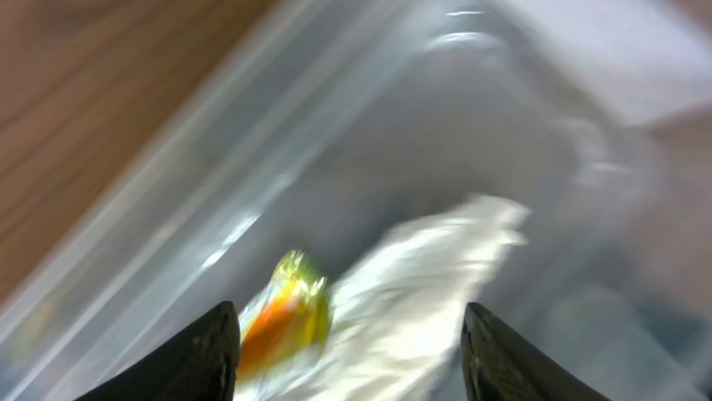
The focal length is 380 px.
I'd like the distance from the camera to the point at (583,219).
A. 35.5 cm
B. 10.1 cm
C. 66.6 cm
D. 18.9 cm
D
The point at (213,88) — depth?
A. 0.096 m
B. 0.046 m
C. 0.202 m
C
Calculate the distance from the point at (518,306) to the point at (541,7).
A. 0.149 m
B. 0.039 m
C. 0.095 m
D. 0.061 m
A
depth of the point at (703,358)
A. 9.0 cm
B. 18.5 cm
B
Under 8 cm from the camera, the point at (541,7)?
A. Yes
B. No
B
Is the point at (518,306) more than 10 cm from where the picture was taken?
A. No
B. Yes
B
